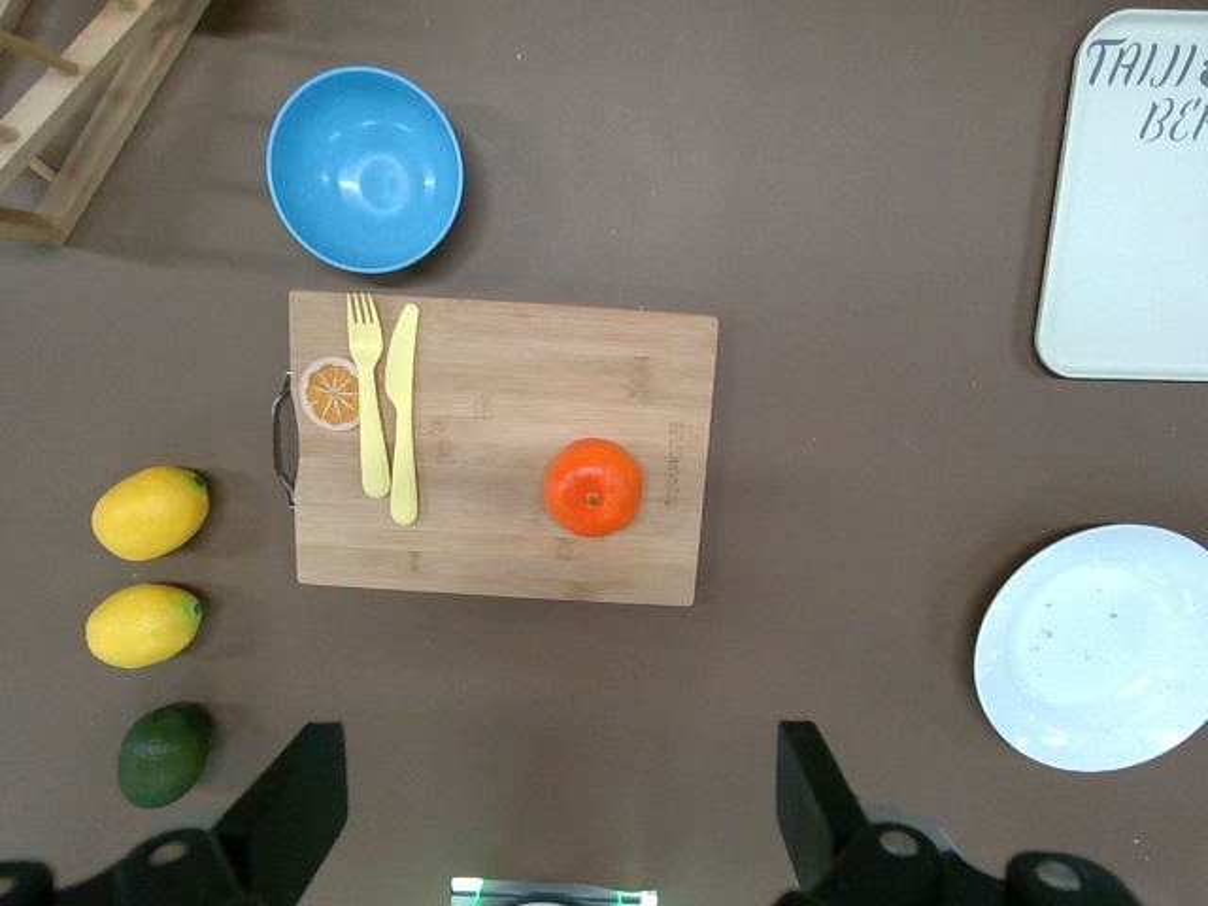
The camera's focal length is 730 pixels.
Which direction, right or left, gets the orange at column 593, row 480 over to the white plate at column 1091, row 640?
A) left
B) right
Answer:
B
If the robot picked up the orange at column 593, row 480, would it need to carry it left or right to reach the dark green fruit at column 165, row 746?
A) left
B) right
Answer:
A
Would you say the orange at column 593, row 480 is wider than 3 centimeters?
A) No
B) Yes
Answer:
B
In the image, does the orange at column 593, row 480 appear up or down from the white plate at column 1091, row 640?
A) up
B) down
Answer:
A
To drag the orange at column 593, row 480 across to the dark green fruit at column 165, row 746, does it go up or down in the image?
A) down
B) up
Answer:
A
